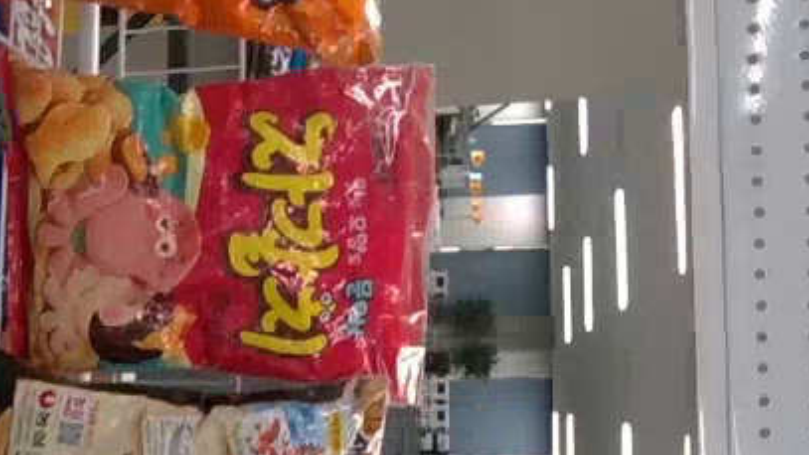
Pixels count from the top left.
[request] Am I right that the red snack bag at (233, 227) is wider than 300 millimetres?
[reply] no
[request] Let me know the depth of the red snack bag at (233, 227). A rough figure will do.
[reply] 39 centimetres
